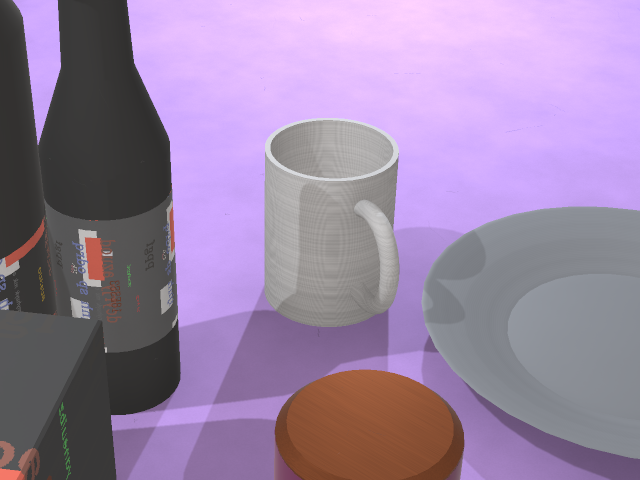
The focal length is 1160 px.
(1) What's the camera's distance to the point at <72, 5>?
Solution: around 0.483 m
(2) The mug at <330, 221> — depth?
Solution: around 0.612 m
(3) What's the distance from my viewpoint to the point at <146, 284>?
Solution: around 0.547 m
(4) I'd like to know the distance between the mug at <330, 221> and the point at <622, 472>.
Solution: around 0.194 m
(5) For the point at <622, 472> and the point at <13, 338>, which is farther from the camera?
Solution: the point at <622, 472>
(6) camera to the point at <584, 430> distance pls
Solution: around 0.559 m
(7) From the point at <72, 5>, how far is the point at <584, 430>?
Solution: around 0.309 m
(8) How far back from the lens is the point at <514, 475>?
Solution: around 0.554 m
